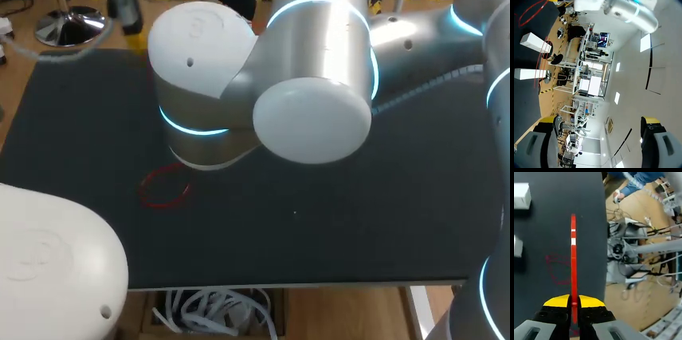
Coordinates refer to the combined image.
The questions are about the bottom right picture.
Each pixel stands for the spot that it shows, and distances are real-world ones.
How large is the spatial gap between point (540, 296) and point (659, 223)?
2.887 metres

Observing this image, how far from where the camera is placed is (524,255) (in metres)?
0.340

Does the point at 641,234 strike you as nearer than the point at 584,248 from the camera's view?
No

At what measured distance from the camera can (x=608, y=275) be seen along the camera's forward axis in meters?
1.278

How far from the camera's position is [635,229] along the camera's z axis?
1251mm

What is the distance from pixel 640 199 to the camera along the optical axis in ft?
6.396

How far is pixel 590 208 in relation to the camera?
49.2cm

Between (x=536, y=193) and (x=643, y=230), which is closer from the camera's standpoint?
(x=536, y=193)

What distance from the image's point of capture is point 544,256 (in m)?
0.383

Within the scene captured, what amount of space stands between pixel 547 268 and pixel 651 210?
263.1cm

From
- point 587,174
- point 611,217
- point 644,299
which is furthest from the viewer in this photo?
point 644,299

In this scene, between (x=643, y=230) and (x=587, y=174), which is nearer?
(x=587, y=174)

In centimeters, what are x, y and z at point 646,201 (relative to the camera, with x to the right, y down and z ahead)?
(129.1, -129.8, 209.7)

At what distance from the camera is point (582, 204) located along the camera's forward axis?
472 millimetres

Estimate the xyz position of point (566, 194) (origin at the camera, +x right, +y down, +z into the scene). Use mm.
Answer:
(-143, -313, 437)

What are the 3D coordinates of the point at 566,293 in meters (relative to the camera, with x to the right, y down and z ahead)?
(-0.129, 0.166, 0.418)

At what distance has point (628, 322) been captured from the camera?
1.644 m

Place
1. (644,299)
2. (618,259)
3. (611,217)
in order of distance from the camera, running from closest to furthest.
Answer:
(618,259) < (611,217) < (644,299)

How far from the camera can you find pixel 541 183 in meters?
0.378

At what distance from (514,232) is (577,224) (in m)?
0.290

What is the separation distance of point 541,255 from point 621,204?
168.8 centimetres

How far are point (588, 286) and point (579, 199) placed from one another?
43.4 centimetres

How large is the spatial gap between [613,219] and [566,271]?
1.321 meters
